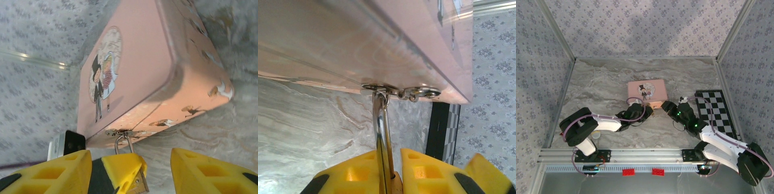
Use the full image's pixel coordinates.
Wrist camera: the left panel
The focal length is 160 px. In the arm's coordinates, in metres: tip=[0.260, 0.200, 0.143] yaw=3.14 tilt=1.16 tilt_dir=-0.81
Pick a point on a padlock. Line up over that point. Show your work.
Padlock: pixel (139, 183)
Going straight down, the gripper lands at: (237, 149)
Gap right in the image ≈ -0.063 m
Gap up in the image ≈ -0.031 m
Image right, in the arm's axes = (cos(yaw), sin(yaw)) = (cos(3.14), sin(3.14)) = (-1.000, 0.002)
Image up, in the arm's axes = (-sin(yaw), cos(yaw)) = (-0.002, -1.000)
Move = gap right · image right + gap up · image up = -0.063 · (-1.000, 0.002) + (-0.031) · (-0.002, -1.000) = (0.063, 0.031) m
Goal = tip + move = (0.260, 0.200) + (0.063, 0.031) = (0.323, 0.231) m
Distance to move = √(0.063² + 0.031²) = 0.070 m
Already lined up (within 0.02 m)? 0.070 ≥ 0.02, so no
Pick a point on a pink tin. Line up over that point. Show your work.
Pink tin: pixel (133, 72)
Going straight down, the gripper lands at: (237, 149)
Gap right in the image ≈ -0.039 m
Gap up in the image ≈ 0.078 m
Image right, in the arm's axes = (cos(yaw), sin(yaw)) = (cos(3.14), sin(3.14)) = (-1.000, 0.002)
Image up, in the arm's axes = (-sin(yaw), cos(yaw)) = (-0.002, -1.000)
Move = gap right · image right + gap up · image up = -0.039 · (-1.000, 0.002) + 0.078 · (-0.002, -1.000) = (0.039, -0.078) m
Goal = tip + move = (0.260, 0.200) + (0.039, -0.078) = (0.299, 0.122) m
Distance to move = √(0.039² + (-0.078)²) = 0.087 m
Already lined up (within 0.02 m)? 0.087 ≥ 0.02, so no
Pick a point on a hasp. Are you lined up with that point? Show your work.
Hasp: pixel (121, 133)
Going straight down, the gripper lands at: (237, 149)
Gap right in the image ≈ -0.094 m
Gap up in the image ≈ 0.021 m
Image right, in the arm's axes = (cos(yaw), sin(yaw)) = (cos(3.14), sin(3.14)) = (-1.000, 0.002)
Image up, in the arm's axes = (-sin(yaw), cos(yaw)) = (-0.002, -1.000)
Move = gap right · image right + gap up · image up = -0.094 · (-1.000, 0.002) + 0.021 · (-0.002, -1.000) = (0.094, -0.021) m
Goal = tip + move = (0.260, 0.200) + (0.094, -0.021) = (0.354, 0.179) m
Distance to move = √(0.094² + (-0.021)²) = 0.096 m
Lined up (within 0.02 m)? 0.096 ≥ 0.02, so no
